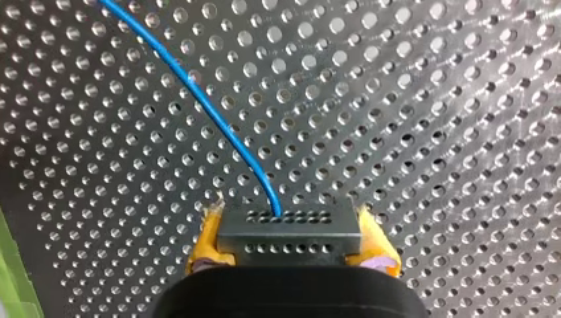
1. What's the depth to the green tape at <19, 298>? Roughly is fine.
389 millimeters
